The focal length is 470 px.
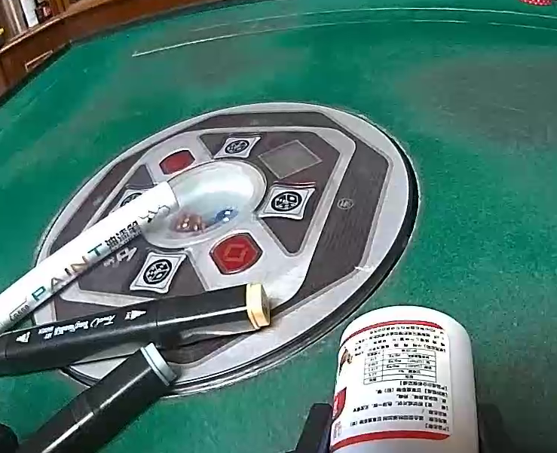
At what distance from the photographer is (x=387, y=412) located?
89 mm

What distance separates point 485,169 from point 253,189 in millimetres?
106

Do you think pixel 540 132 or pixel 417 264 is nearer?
pixel 417 264

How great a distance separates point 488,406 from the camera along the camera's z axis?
9.8 centimetres

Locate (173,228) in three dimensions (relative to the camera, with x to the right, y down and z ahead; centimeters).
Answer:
(-4.8, 0.0, 20.8)

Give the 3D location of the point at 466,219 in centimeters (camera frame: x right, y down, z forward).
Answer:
(7.4, -0.4, 17.4)

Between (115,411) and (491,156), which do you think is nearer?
(115,411)

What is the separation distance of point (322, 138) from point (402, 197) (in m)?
0.064

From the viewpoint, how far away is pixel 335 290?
0.526ft

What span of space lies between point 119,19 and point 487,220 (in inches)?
52.10

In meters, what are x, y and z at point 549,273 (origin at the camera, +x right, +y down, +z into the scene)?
(0.096, 0.015, 0.146)

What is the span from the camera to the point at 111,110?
349 mm

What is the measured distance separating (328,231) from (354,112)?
101mm

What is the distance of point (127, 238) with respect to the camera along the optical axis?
0.203 metres

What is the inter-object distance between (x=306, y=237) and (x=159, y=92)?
22.7 centimetres

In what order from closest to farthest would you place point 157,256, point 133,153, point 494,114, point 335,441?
point 335,441 → point 157,256 → point 494,114 → point 133,153

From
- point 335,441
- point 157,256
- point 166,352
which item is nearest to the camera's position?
point 335,441

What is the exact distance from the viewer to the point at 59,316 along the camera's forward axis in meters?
0.186

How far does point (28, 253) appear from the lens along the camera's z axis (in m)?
0.230

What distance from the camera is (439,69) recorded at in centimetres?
28.7

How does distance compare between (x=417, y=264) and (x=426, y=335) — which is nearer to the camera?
(x=426, y=335)

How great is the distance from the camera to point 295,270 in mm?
171

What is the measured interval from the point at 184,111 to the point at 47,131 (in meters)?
0.147
